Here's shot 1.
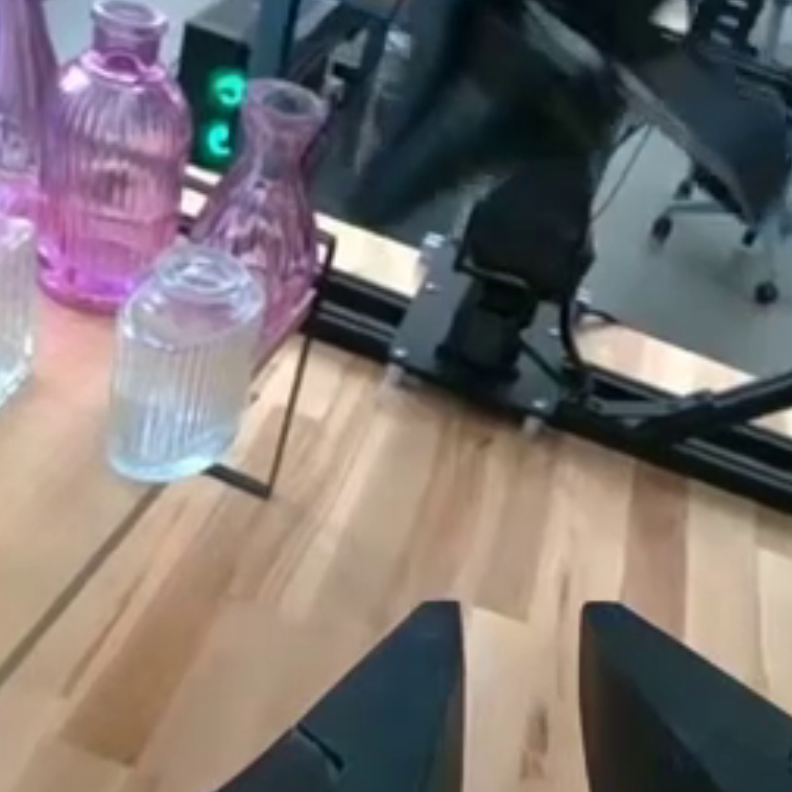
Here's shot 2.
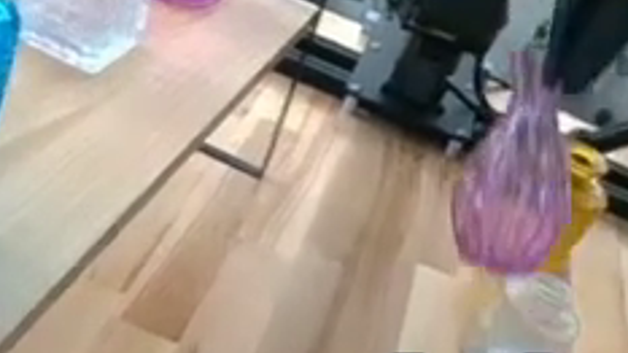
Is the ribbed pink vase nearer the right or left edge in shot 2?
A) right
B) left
A) right
